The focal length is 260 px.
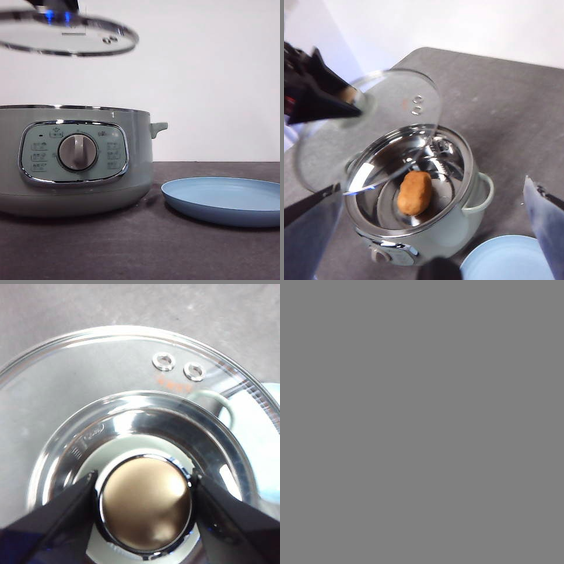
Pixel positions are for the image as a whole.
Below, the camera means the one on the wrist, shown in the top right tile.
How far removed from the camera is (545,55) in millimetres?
733

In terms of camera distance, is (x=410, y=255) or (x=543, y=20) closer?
(x=410, y=255)

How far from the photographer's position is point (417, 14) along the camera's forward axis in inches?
38.60

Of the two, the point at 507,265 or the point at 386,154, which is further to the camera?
the point at 386,154

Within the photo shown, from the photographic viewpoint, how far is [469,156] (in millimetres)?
447

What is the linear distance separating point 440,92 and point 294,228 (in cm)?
75.7

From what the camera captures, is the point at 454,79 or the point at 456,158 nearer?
the point at 456,158

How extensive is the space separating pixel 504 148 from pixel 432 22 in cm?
59.3

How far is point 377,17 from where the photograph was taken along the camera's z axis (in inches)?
45.77

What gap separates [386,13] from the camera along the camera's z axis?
110.5 centimetres

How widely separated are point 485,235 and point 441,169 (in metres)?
0.16

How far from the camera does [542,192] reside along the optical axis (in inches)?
4.64

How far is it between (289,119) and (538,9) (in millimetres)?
632

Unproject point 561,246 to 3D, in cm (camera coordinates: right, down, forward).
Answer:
(5.3, 4.1, 10.0)

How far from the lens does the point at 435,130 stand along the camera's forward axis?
19.86 inches

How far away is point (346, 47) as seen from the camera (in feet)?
4.93

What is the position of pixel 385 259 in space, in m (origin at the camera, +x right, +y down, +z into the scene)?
(-0.063, 0.197, 0.438)
